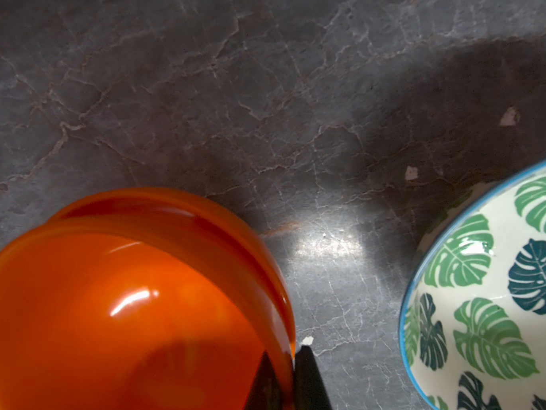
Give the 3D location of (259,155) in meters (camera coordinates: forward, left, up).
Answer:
(0.140, 0.007, 0.024)

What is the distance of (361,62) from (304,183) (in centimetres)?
5.9

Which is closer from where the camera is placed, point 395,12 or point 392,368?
point 395,12

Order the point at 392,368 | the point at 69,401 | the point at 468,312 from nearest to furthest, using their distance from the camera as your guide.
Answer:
the point at 69,401, the point at 468,312, the point at 392,368

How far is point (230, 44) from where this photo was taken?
126 mm

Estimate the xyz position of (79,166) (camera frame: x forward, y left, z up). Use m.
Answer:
(0.155, 0.106, 0.020)

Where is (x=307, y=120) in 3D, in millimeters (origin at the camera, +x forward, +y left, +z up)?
(132, -17, 39)

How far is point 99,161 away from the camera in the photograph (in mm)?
152

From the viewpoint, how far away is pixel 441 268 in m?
0.133

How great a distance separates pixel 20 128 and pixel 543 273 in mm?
281

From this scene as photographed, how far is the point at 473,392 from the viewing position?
115mm

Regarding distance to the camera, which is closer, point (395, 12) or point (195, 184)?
point (395, 12)

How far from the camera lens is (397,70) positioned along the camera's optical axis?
0.393 feet

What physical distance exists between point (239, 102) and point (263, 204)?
5.0 cm

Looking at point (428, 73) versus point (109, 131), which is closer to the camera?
point (428, 73)

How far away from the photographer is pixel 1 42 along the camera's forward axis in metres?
0.140

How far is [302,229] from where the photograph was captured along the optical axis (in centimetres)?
14.9

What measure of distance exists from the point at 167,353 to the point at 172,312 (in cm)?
1.9

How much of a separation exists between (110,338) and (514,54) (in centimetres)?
21.4

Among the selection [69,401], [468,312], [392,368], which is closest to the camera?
[69,401]

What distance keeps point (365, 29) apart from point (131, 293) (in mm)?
152

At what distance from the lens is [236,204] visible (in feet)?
0.491

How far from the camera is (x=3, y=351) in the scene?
0.098m
